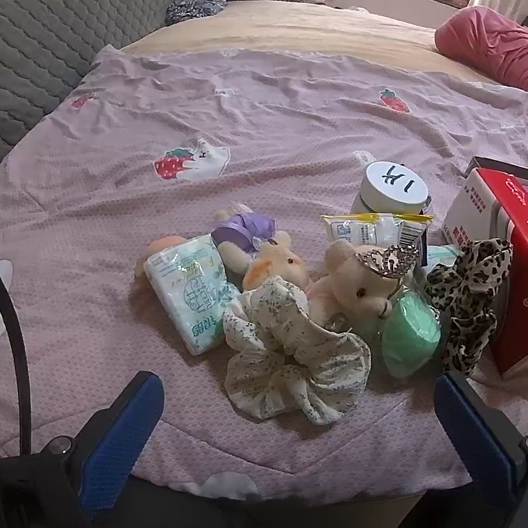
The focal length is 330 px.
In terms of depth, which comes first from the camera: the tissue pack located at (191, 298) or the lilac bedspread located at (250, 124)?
I'd say the tissue pack.
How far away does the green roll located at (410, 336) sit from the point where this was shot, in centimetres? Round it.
It's about 21 cm away.
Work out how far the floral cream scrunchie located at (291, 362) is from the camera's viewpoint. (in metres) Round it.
The camera is 0.21 m from the floral cream scrunchie located at (291, 362).
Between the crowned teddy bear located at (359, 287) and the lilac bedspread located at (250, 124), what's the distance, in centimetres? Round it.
36 cm
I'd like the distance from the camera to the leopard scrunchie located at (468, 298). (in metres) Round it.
Its depth is about 0.21 m.
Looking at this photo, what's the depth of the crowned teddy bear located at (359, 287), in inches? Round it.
Roughly 7 in.
